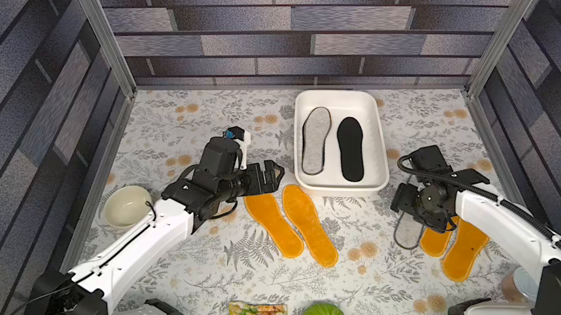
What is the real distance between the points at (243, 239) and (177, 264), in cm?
16.6
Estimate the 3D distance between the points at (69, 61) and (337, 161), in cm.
76.9
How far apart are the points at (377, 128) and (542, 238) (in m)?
0.585
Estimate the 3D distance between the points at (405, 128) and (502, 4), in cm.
44.4
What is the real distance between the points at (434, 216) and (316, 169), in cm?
34.9
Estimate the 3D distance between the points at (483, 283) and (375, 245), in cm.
25.3
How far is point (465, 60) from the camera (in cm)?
120.3
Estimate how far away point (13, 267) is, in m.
0.739
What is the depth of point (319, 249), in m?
0.882
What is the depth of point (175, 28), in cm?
109.4
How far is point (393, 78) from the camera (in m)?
1.261
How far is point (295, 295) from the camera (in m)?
0.820
